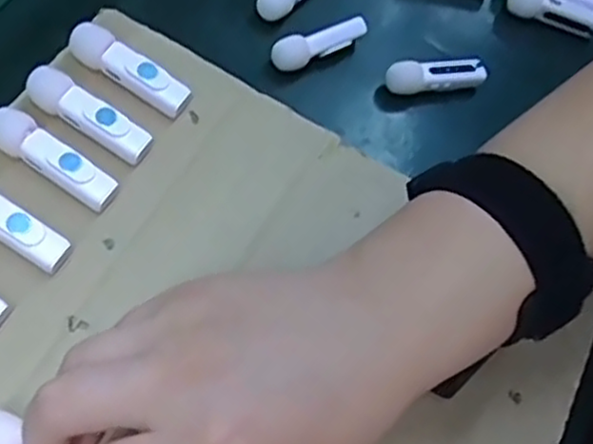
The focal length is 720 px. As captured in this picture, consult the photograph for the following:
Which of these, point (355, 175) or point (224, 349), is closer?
point (224, 349)

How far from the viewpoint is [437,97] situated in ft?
1.59

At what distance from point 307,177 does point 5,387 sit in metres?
0.18

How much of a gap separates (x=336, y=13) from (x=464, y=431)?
295 millimetres

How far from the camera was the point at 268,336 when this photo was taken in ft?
0.75

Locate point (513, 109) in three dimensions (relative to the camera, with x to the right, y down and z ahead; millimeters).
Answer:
(140, -72, 499)

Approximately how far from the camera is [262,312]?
237 mm

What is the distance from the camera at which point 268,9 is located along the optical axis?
0.46 m

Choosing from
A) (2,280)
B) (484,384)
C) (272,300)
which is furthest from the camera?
(484,384)

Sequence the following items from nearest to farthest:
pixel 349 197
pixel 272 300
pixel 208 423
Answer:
pixel 208 423, pixel 272 300, pixel 349 197

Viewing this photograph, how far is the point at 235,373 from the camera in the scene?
0.717 ft

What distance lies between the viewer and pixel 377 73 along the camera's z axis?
1.571 feet

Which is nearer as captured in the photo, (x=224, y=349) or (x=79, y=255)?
(x=224, y=349)

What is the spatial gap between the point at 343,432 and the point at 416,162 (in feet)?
0.82

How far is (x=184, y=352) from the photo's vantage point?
0.727ft

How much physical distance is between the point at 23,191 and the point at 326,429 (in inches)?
7.00

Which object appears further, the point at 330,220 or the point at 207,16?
the point at 207,16

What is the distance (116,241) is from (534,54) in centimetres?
33.6

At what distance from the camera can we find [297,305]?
0.790 ft

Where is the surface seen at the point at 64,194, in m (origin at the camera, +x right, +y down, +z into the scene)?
(-0.106, -0.013, 0.321)

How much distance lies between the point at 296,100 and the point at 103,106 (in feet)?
0.49

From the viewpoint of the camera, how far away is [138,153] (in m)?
0.34

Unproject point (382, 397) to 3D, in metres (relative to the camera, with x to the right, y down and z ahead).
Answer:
(0.029, 0.059, 0.242)
